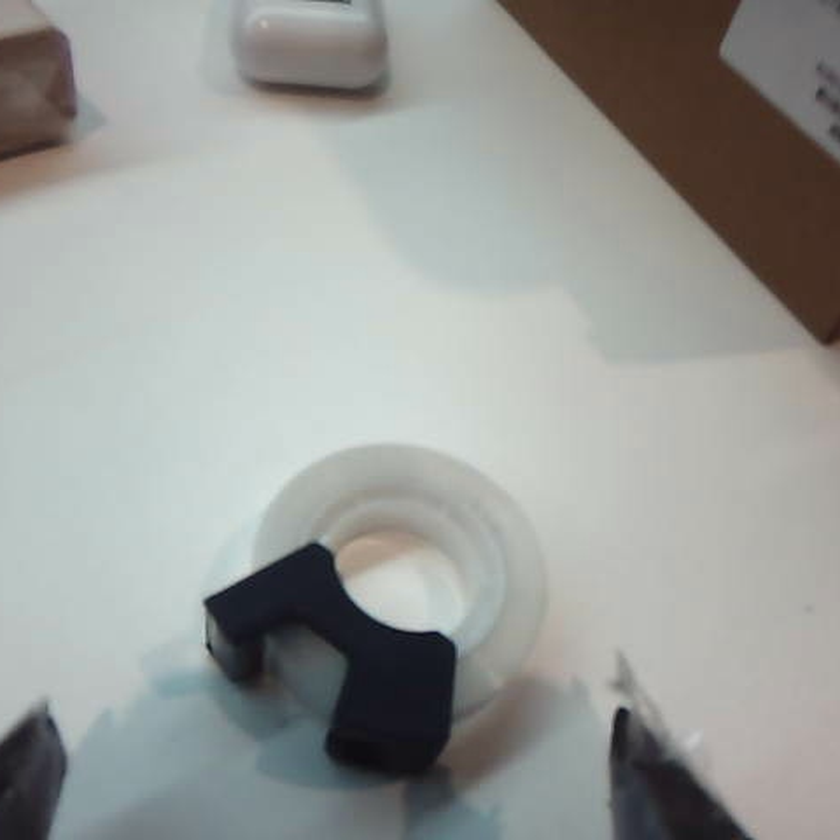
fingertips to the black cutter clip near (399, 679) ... 22 millimetres
